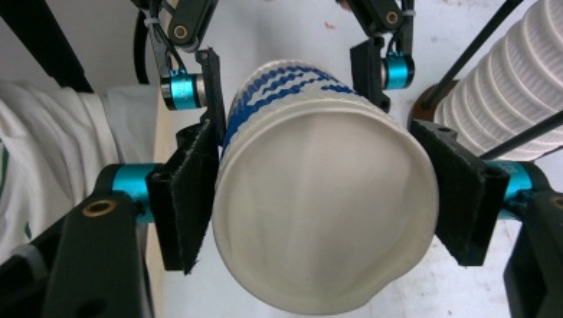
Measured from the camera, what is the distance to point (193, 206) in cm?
8.6

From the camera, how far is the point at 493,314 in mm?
217

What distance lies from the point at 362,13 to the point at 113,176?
0.12 m

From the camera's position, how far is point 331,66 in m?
0.29

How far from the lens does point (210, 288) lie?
0.702 ft

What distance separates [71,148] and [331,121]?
315 millimetres

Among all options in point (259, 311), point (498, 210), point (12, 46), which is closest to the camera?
point (498, 210)

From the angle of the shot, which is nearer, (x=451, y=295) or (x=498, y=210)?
(x=498, y=210)

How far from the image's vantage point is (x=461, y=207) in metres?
0.08

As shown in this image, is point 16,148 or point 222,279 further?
point 16,148

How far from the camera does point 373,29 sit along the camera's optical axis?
0.14m

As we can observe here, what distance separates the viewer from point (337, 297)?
91mm

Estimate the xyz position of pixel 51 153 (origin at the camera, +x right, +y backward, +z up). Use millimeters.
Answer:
(-212, -291, 5)

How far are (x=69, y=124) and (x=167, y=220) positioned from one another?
12.40 inches

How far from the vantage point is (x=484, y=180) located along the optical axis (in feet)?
0.24

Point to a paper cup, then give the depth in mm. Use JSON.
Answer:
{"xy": [321, 217], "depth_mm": 83}

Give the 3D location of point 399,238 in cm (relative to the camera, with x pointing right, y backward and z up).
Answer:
(3.3, -8.7, -2.2)

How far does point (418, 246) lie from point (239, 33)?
0.885ft
